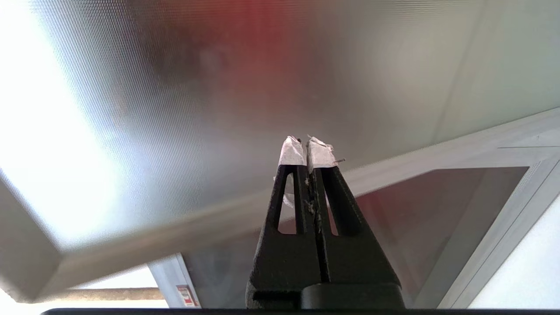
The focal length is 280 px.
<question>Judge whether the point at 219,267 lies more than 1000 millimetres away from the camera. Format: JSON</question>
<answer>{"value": false}</answer>
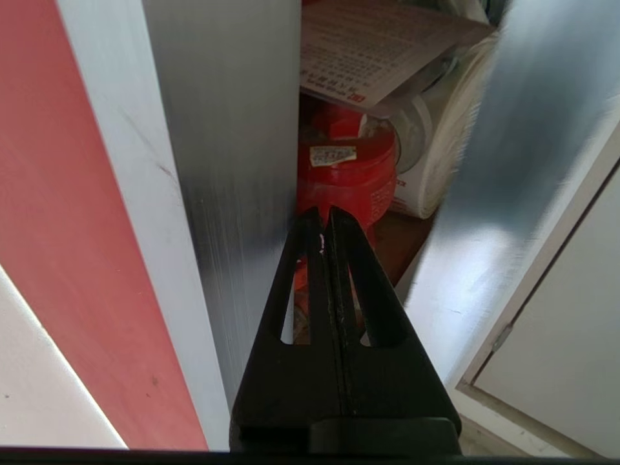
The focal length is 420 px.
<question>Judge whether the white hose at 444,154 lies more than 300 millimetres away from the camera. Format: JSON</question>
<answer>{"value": true}</answer>
